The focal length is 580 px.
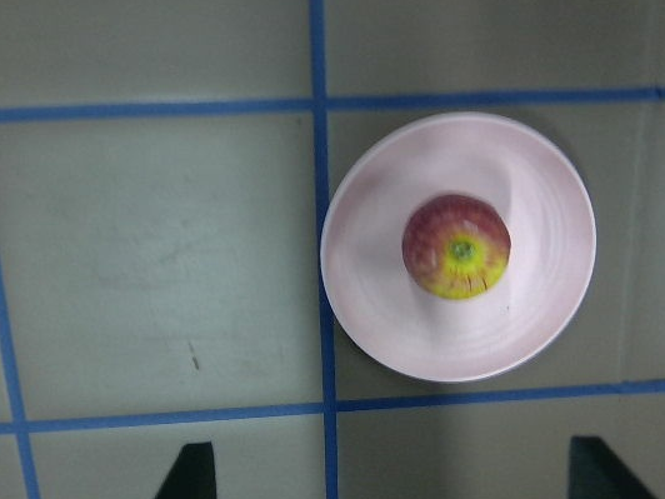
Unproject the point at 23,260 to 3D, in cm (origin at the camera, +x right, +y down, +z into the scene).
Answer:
(-22.6, 0.8, 42.6)

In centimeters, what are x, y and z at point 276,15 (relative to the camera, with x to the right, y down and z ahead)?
(-3.8, -16.0, 39.5)

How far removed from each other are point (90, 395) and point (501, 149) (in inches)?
14.29

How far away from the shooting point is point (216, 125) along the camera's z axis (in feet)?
1.345

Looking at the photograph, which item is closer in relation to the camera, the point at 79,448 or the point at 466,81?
the point at 466,81

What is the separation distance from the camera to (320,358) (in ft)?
1.496

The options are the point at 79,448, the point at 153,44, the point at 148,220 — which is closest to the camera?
the point at 153,44

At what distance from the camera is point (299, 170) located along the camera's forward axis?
0.420 m

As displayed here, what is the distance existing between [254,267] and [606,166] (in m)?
0.276

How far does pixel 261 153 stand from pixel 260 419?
0.694ft

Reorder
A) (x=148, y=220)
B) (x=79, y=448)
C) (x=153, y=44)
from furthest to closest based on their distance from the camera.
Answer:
(x=79, y=448)
(x=148, y=220)
(x=153, y=44)

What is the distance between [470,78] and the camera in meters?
0.411

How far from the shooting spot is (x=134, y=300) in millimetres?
437

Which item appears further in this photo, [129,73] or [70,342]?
[70,342]

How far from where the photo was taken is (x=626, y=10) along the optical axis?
40.4 cm

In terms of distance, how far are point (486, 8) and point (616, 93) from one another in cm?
11.6

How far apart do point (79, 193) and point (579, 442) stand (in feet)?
1.235

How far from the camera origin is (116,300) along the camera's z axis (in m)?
0.437

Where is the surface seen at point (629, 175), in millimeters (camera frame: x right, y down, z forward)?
(225, -56, 433)

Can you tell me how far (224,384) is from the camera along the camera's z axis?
45.7 centimetres

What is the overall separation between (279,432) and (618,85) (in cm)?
37.0

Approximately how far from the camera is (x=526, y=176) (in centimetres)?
42.1
